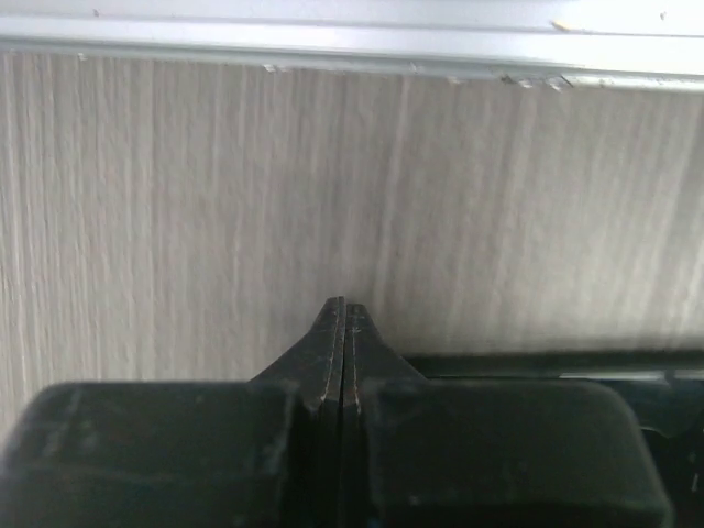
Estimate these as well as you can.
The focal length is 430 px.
From the lens, point (x=631, y=355) is about 122 millimeters away.
The camera is separated from point (x=371, y=304) by 145 millimeters.
The distance from the camera to point (x=651, y=402) is 120 millimeters.
The z-distance from the camera to point (x=160, y=246) is 176 millimeters.
From the camera, point (x=131, y=209) is more distant than point (x=396, y=290) by 36 millimeters.
Measured from the camera, point (x=651, y=289) is 120 millimeters away.
The direct distance between point (x=396, y=290) and point (x=631, y=355) works out to 71 millimeters.
